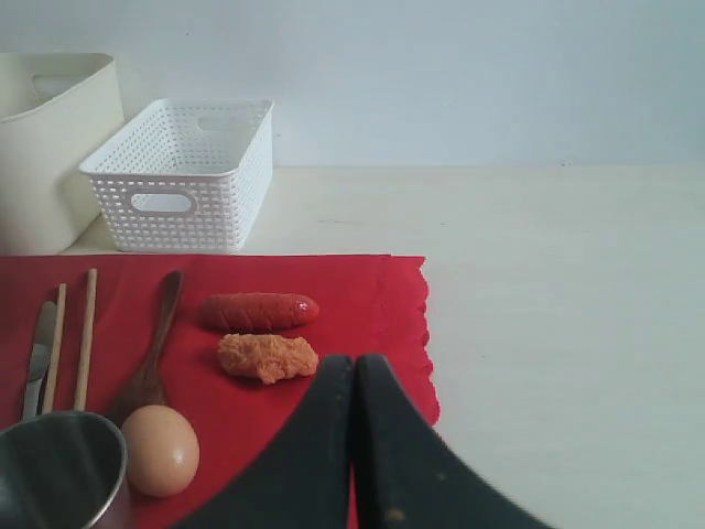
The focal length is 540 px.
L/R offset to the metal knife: Left 9.0 in.
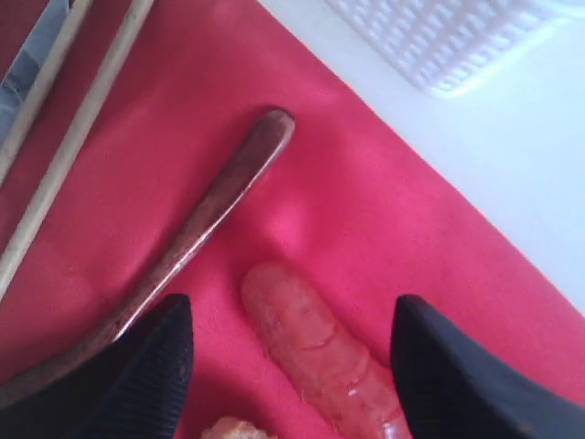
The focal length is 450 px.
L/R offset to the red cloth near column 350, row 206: Right 0.9 in.
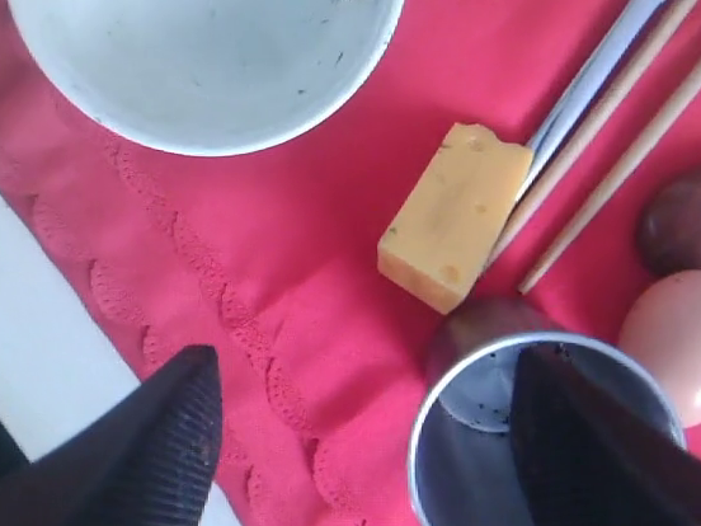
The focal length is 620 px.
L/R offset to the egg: Right 4.3 in.
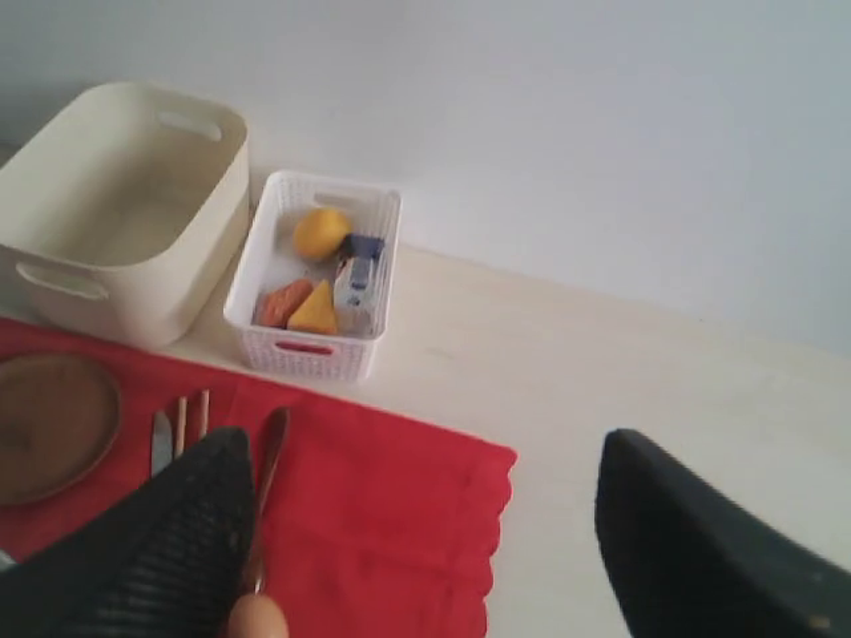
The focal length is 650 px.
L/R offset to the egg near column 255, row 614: Left 4.7 in.
